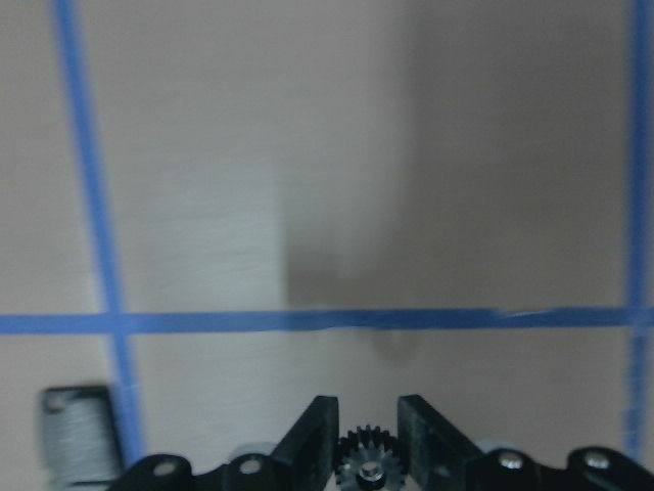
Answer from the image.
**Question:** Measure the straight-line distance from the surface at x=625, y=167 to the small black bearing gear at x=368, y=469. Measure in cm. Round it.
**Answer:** 17 centimetres

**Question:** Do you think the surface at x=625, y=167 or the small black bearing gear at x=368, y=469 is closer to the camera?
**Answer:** the small black bearing gear at x=368, y=469

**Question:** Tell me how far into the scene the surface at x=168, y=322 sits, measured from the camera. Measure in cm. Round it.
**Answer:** 22 centimetres

